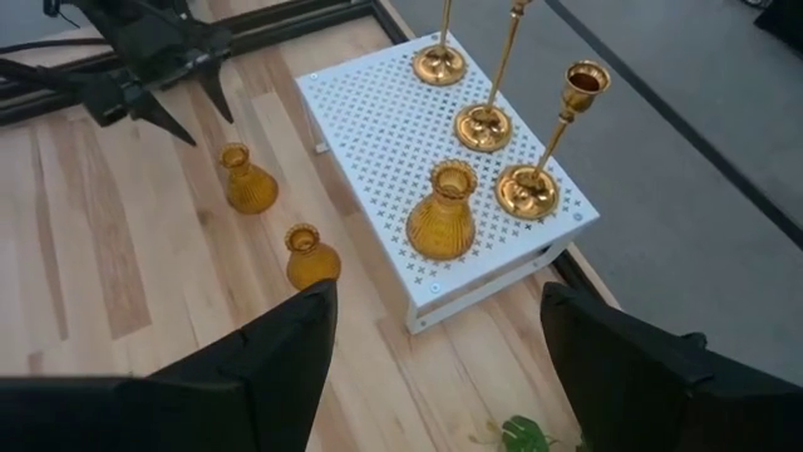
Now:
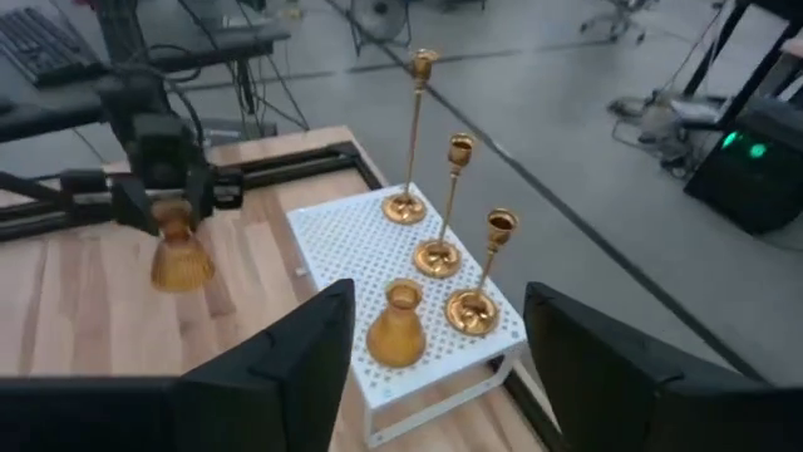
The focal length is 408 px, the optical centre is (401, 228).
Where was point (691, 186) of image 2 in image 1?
[765, 18]
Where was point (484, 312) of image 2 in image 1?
[543, 192]
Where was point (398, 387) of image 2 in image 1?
[445, 282]
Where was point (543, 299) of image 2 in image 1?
on the gripper
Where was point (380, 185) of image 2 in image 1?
[404, 36]
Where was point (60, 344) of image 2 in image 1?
[79, 241]
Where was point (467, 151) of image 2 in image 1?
out of view
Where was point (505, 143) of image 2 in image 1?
out of view
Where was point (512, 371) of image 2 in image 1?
[565, 251]
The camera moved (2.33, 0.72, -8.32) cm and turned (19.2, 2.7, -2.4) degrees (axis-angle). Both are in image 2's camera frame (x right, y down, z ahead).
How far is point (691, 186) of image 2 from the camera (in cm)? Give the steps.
In image 1: (765, 18)
Lens distortion: small
With the camera's turn undone = (765, 18) rotated by (-19.2, -2.7, 2.4) degrees = (705, 187)
Disparity in x = 705 − 691 = 14 px
Pixels from centre = 705 − 401 = 304 px
Depth = (focal length × move right − pixels from centre × move ahead) / disparity = (408 × 2.33 − 304 × (-8.32)) / 14 = (950.64 − (-2529.28)) / 14 = 3479.92 / 14 = 248.6 cm
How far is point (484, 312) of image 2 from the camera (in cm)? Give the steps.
In image 1: (543, 192)
Lens distortion: small
With the camera's turn undone = (543, 192) rotated by (-19.2, -2.7, 2.4) degrees = (524, 336)
Disparity in x = 524 − 484 = 40 px
Pixels from centre = 524 − 401 = 123 px
Depth = (focal length × move right − pixels from centre × move ahead) / disparity = (408 × 2.33 − 123 × (-8.32)) / 40 = (950.64 − (-1023.36)) / 40 = 1974 / 40 = 49.4 cm
